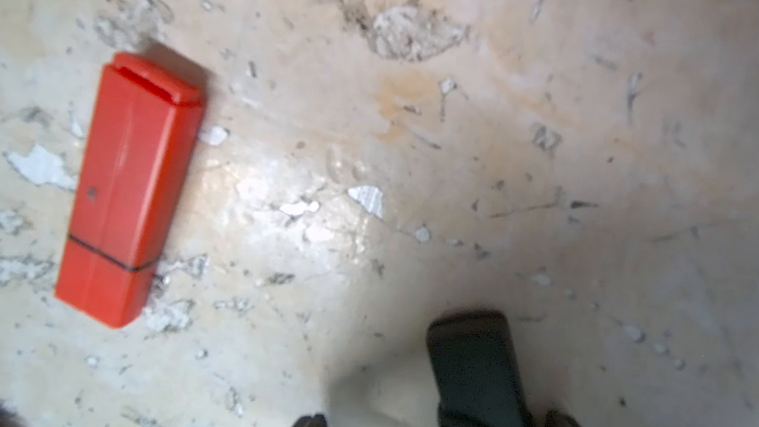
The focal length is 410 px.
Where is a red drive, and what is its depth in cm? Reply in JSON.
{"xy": [147, 113], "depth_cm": 7.5}
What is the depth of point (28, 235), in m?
0.10
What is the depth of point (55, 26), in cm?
8.1
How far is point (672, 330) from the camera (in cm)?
8.4
